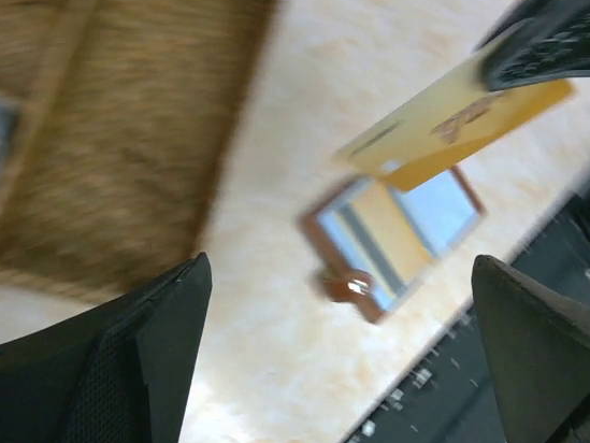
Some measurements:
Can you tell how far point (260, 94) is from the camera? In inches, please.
14.1 inches
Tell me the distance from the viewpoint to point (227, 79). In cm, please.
34.8 centimetres
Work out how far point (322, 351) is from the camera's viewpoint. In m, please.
0.354 metres
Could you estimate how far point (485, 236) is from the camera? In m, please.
0.427 metres
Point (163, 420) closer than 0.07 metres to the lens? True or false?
False
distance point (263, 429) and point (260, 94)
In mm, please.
244 millimetres
